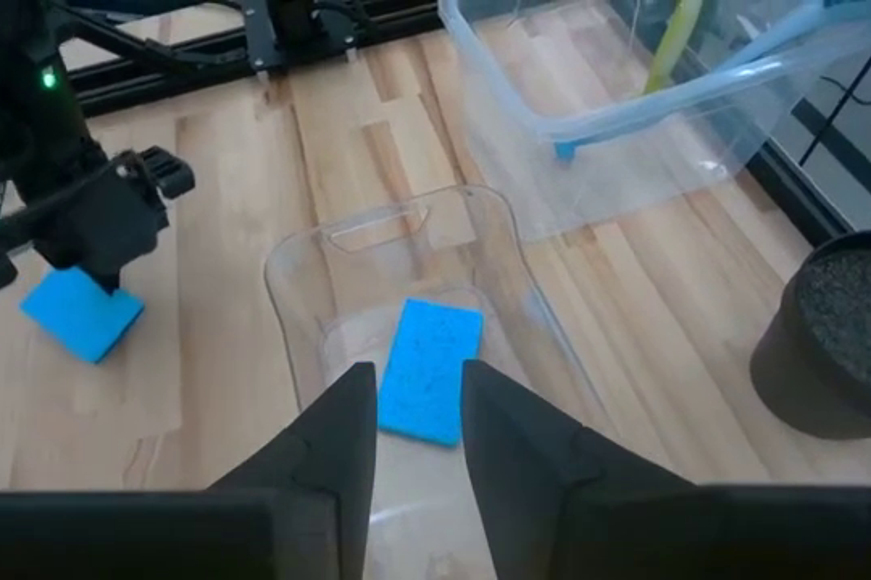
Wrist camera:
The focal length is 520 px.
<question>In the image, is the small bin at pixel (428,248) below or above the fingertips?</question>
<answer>Above.</answer>
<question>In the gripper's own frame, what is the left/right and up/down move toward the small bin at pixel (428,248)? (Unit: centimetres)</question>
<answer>Right 3.3 centimeters and down 5.6 centimeters.</answer>
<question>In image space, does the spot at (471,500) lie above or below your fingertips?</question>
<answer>Below.</answer>
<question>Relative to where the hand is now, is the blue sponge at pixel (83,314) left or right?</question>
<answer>Left.</answer>
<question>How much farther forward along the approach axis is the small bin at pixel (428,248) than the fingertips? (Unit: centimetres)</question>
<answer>30.0 centimeters.</answer>
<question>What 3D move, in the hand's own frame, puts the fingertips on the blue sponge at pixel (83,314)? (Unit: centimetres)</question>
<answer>Left 26.4 centimeters, down 12.2 centimeters and forward 32.3 centimeters.</answer>
